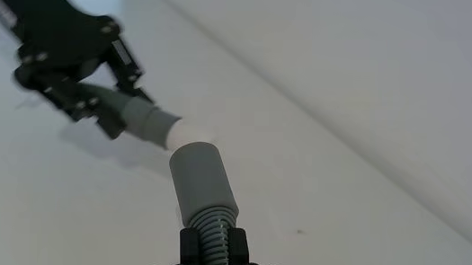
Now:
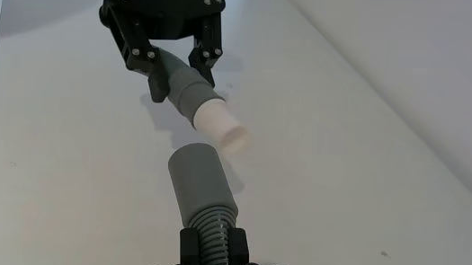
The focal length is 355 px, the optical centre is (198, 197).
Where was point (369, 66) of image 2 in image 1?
[242, 55]
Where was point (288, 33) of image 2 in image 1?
[160, 32]
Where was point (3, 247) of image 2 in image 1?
out of view
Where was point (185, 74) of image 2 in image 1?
moved
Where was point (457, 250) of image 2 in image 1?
[350, 212]
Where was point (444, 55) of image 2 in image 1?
[304, 36]
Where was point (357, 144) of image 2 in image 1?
[245, 130]
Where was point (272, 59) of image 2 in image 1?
[148, 60]
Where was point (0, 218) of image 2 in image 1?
out of view
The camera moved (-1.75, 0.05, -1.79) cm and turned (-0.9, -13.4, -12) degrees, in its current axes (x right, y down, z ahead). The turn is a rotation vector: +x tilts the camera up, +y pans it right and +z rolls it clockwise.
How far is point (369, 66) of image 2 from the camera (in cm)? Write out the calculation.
In image 1: (242, 55)
Lens distortion: small
Without the rotation = (242, 55) rotated by (0.9, 13.4, 12) degrees = (363, 61)
Parallax in x = 363 - 369 = -6 px, too small to triangulate
Depth ~ 49.4 cm
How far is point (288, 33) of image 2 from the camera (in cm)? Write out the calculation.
In image 1: (160, 32)
Lens distortion: small
Without the rotation = (160, 32) rotated by (0.9, 13.4, 12) degrees = (280, 27)
Parallax in x = 280 - 288 = -8 px, too small to triangulate
Depth ~ 51.3 cm
